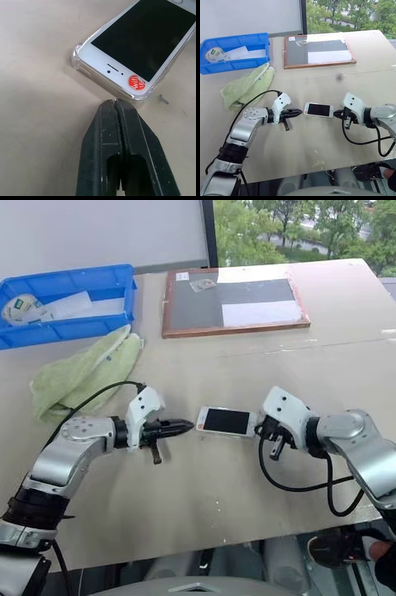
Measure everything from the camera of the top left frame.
The longest visible dimension of the red round sticker near (x=137, y=83) is 1 cm.
